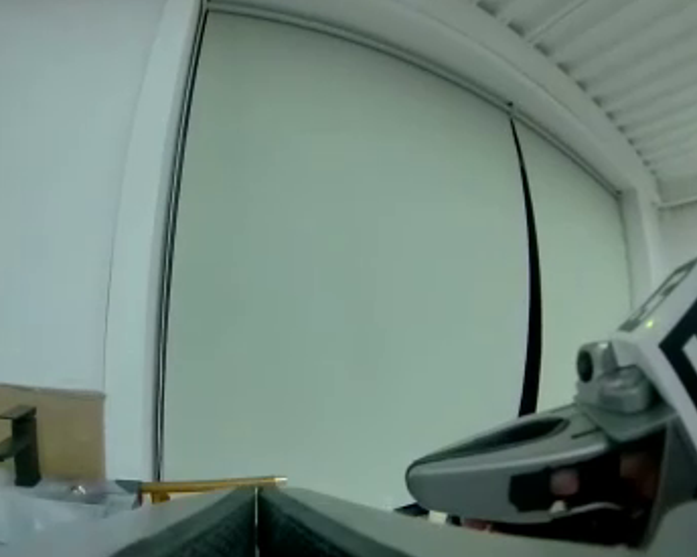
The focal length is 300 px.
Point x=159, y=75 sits 713 mm from the camera.
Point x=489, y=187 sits 1586 mm from the camera.
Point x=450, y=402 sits 1229 mm from the camera.
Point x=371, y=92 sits 1332 mm from the camera.
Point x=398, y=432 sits 1077 mm from the camera.
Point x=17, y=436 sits 308 mm from the camera.
